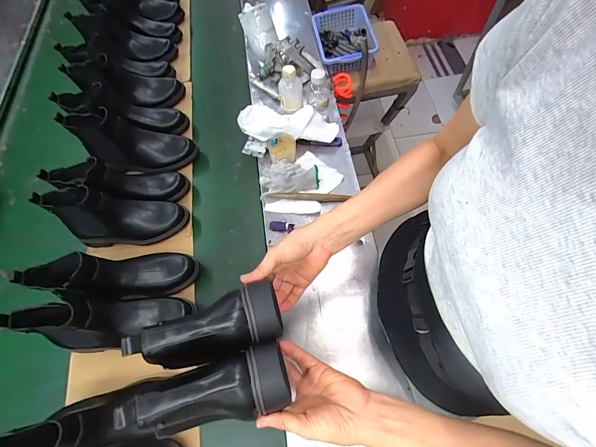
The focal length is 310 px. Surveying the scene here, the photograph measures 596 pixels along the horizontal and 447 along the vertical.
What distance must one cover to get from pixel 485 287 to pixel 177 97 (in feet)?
3.12

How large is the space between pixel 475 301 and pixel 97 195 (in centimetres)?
69.3

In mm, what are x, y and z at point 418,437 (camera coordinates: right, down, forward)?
(122, 217, 313)

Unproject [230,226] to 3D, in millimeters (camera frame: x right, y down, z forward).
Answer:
(-163, 6, 742)

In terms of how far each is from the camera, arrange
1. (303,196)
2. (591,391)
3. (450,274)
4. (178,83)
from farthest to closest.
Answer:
(178,83)
(303,196)
(450,274)
(591,391)

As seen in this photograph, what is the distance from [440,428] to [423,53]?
236.6cm

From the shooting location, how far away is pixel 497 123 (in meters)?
0.24

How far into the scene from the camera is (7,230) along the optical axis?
0.76 metres

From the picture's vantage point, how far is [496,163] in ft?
0.77

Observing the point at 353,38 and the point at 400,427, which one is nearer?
the point at 400,427

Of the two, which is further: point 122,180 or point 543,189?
point 122,180

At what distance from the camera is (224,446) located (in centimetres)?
53.3

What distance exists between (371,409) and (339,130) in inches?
24.62

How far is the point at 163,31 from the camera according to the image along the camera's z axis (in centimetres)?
102.7

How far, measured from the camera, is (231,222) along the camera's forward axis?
29.43 inches

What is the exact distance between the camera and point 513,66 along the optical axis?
8.99 inches

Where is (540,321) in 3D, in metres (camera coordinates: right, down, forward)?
(0.160, 0.064, 0.204)

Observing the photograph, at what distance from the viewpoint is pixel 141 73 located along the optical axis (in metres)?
0.91

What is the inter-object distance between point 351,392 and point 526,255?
0.23 meters

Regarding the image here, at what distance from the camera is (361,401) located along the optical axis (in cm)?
33.4

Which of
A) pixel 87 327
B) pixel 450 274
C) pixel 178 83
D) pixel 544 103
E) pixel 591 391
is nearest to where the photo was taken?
pixel 591 391

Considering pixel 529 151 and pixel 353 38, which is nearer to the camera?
pixel 529 151

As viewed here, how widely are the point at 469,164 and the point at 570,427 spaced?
0.624 feet
